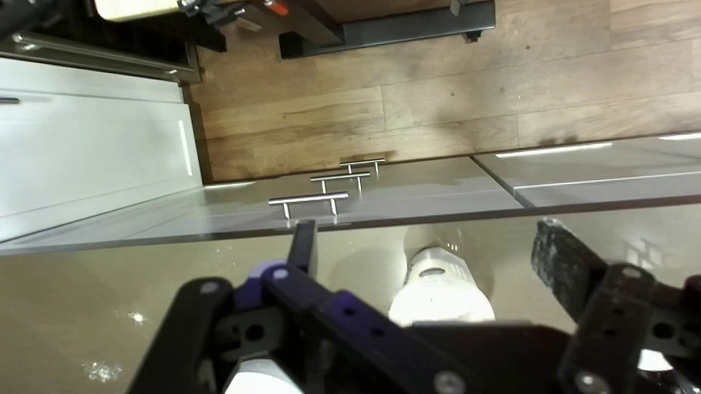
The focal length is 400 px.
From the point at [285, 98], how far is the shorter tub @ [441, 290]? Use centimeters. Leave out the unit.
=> 122.7
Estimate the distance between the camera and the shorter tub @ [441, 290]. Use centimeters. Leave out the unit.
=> 33.1
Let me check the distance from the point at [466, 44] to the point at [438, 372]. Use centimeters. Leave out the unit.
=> 137.4
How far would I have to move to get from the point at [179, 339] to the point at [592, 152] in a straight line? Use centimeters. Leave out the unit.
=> 105.1
